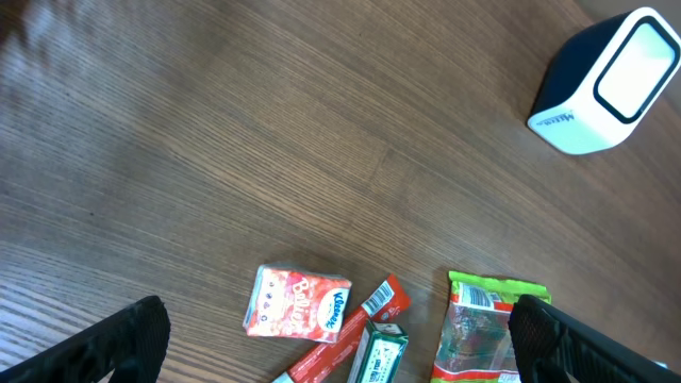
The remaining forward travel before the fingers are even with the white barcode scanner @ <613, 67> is 27.2 centimeters.
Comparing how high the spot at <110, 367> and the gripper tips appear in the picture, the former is lower.
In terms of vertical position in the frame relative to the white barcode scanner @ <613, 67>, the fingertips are further down.
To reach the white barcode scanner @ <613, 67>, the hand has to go right.
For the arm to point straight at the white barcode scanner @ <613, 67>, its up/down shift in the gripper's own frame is 3.6 centimeters up.
